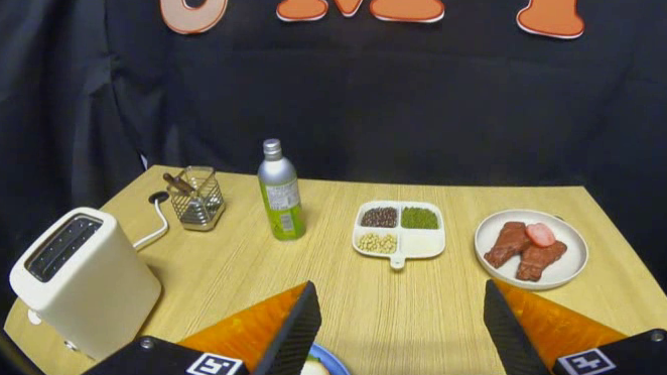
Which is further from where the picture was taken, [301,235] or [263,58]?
[263,58]

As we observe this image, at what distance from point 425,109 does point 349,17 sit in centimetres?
28.5

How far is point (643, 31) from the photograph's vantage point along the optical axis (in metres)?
0.397

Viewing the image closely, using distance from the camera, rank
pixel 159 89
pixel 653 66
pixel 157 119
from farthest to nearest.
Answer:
pixel 157 119
pixel 159 89
pixel 653 66

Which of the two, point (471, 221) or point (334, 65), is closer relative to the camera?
point (471, 221)

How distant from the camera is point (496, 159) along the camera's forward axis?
0.700 metres

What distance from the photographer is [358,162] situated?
0.811 m

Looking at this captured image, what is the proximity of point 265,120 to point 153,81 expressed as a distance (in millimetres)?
484

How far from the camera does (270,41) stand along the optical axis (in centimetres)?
69.5

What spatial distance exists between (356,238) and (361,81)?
386 mm

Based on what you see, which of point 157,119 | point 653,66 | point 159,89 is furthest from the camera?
point 157,119

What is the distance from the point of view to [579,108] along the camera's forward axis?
0.566 meters

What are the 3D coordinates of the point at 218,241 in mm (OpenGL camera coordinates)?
(-218, -117, -587)

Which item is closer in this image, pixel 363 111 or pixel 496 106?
pixel 496 106

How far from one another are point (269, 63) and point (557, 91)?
0.670 metres

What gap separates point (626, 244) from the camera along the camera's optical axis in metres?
0.437

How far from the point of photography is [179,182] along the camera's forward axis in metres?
0.521

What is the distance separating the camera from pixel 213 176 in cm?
63.2

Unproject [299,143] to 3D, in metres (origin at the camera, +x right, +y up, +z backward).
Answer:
(-0.088, 0.125, -0.835)

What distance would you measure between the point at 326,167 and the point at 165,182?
16.97 inches

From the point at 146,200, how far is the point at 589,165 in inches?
43.02

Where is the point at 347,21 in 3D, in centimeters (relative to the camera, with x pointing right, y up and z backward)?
(1.4, 39.4, -61.1)

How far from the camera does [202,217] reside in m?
0.600
